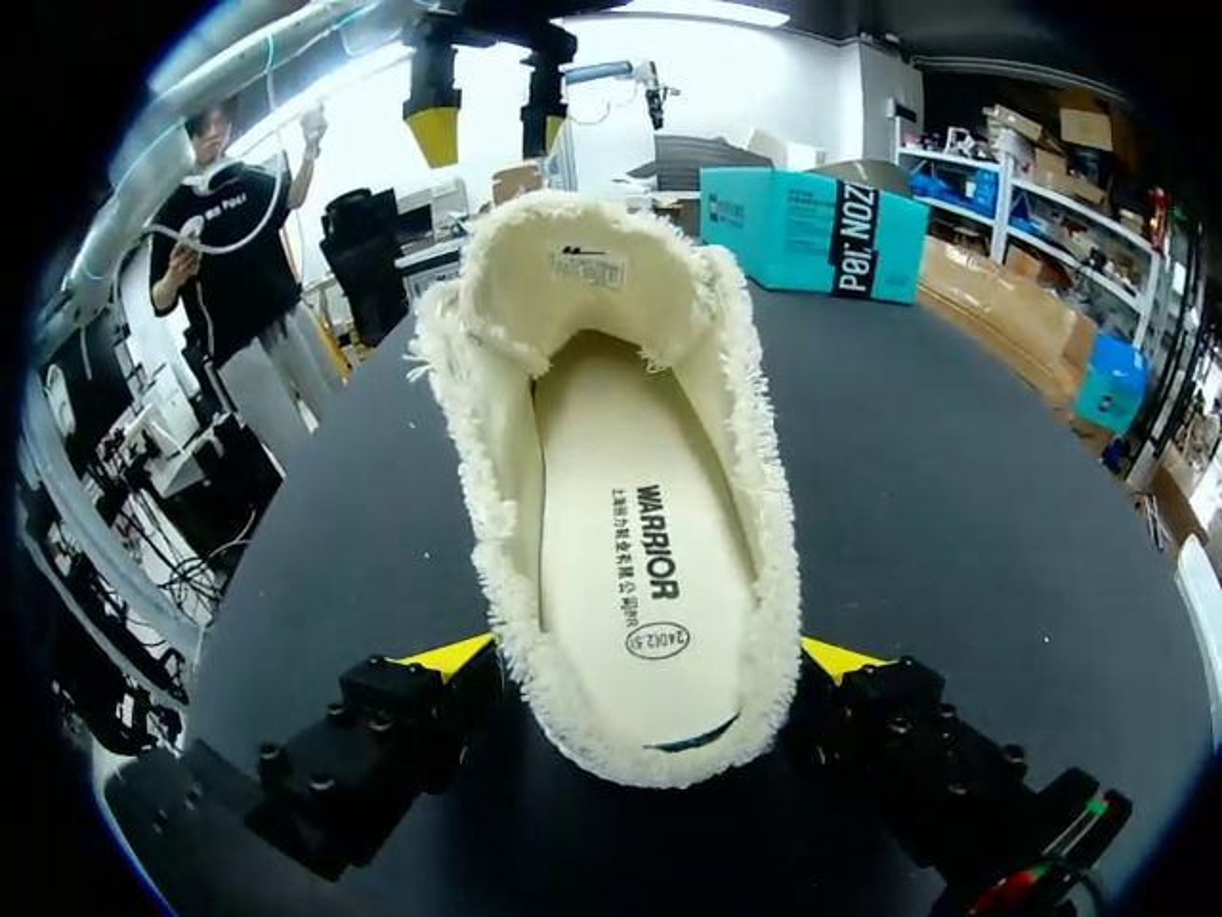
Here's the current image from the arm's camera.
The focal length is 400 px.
In a y-up frame laid over the photo, is the y component of the offset vector from the shoe seen at (587, 354) toward the insole seen at (646, 597) positive or negative?

Negative.

A shout from the camera bounces off each object. Which of the insole seen at (646, 597) or the teal shoebox seen at (799, 230) sends its echo back slower?

The teal shoebox.

Working rightmost-first in the camera view, which should be grasped before the other, the shoe seen at (587, 354) or the teal shoebox seen at (799, 230)?

The teal shoebox.

A vertical partition drawn in the image halfway between the shoe seen at (587, 354) and the teal shoebox seen at (799, 230) splits the picture in two. Which part holds the shoe seen at (587, 354): right or left?

Left.

For an observer way out past the teal shoebox seen at (799, 230) and the insole seen at (646, 597), facing the camera, which would be the foreground object, the insole seen at (646, 597) or the teal shoebox seen at (799, 230)?

The teal shoebox.

If y coordinates were measured upward from the bottom edge of the photo, which of the teal shoebox seen at (799, 230) or the insole seen at (646, 597) would have the larger y?

The teal shoebox.

